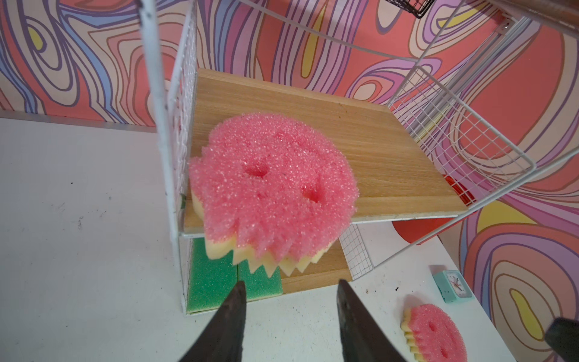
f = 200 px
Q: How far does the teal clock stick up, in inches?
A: 1.2 in.
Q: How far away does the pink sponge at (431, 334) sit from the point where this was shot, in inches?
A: 14.0 in.
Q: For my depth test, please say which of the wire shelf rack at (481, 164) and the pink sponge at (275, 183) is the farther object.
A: The wire shelf rack.
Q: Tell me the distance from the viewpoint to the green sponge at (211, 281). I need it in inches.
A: 11.7 in.
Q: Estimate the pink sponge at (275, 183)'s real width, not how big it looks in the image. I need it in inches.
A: 3.8 in.
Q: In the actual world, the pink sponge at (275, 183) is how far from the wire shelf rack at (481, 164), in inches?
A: 26.1 in.
